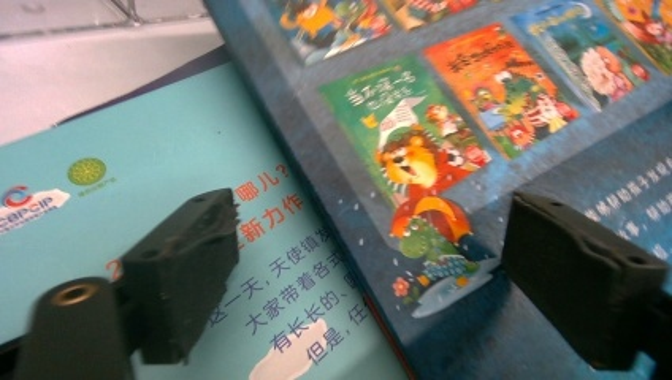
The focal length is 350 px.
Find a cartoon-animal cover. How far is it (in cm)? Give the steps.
Position in the image: (522, 108)
Endpoints: (464, 35), (544, 137)
Apparent size = √((544 - 464)² + (137 - 35)²) = 130 px
Real size ≈ 5.1 cm
Depth = focal length · real size / apparent size = 350 · 5.1 / 130 = 13.7 cm
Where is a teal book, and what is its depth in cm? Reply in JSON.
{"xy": [102, 174], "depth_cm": 10.5}
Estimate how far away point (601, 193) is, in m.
0.118
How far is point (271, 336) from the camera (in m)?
0.092
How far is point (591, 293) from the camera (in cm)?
6.4
